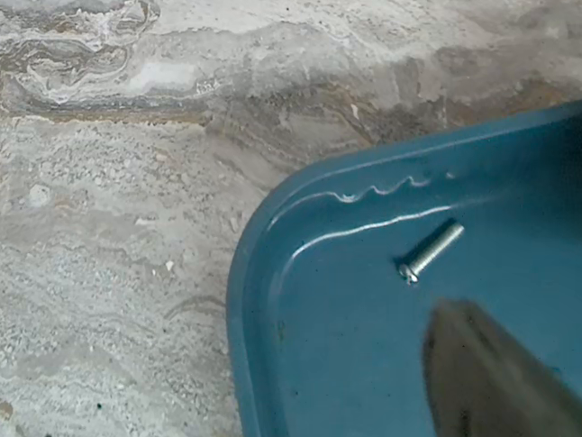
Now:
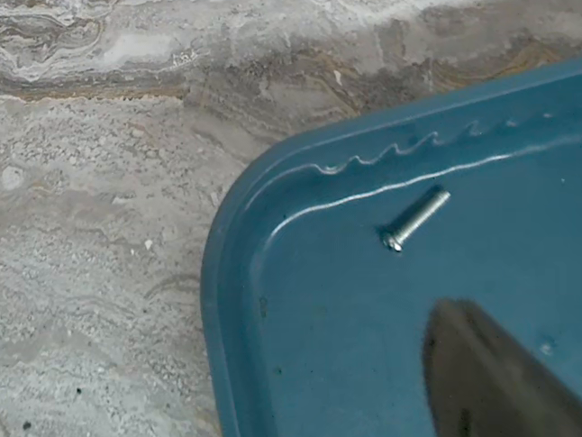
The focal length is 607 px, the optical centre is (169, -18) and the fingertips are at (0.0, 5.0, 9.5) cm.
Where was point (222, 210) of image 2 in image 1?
[244, 235]
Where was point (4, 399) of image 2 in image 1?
[26, 411]
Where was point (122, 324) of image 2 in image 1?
[143, 343]
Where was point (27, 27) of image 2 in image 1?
[57, 51]
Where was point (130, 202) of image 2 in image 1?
[152, 223]
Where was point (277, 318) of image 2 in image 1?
[294, 341]
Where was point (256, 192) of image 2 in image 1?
[275, 217]
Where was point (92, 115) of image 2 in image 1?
[117, 138]
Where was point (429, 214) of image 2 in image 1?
[444, 246]
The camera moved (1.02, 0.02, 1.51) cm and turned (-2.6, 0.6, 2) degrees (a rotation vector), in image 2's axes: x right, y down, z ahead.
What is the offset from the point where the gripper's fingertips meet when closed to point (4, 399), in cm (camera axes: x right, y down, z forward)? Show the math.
Match in image 1: (26, 411)
Lens distortion: small
Without the rotation = (26, 411) rotated by (2.6, -0.6, -2) degrees = (38, 377)
Disparity in x = 38 - 4 = 34 px
Pixels from centre = 38 - 169 = -131 px
Depth = (focal length * move right - pixels from centre * move ahead) / disparity = (607 * 1.02 - (-131) * 1.51) / 34 = (619.14 - (-197.81)) / 34 = 816.95 / 34 = 24.0 cm
Right of the camera: about -6.5 cm
Down from the camera: about 15.4 cm
From the fingertips = (right, down, depth) - fingertips = (-6.5, 15.4, 24.0) - (0.0, 5.0, 9.5) = (-6.5, 10.4, 14.5) cm
Between the fingers? no
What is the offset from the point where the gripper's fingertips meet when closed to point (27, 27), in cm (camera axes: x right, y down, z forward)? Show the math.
Match in image 1: (57, 51)
Lens distortion: small
Without the rotation = (57, 51) rotated by (2.6, -0.6, -2) degrees = (53, 27)
Disparity in x = 53 - 27 = 26 px
Pixels from centre = 53 - 169 = -116 px
Depth = (focal length * move right - pixels from centre * move ahead) / disparity = (607 * 1.02 - (-116) * 1.51) / 26 = (619.14 - (-175.16)) / 26 = 794.3 / 26 = 30.5 cm
Right of the camera: about -7.1 cm
Down from the camera: about 2.1 cm
From the fingertips = (right, down, depth) - fingertips = (-7.1, 2.1, 30.5) - (0.0, 5.0, 9.5) = (-7.1, -2.9, 21.0) cm
Between the fingers? no
